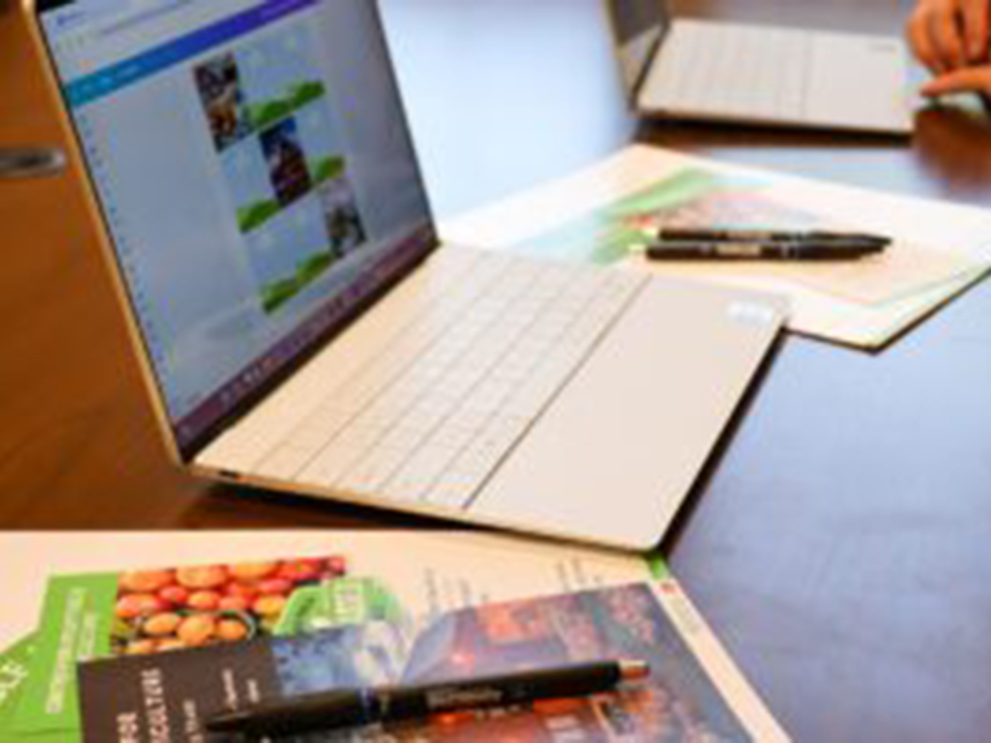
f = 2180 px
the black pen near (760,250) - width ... 10mm
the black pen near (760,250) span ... 151mm
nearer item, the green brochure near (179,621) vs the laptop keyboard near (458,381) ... the green brochure
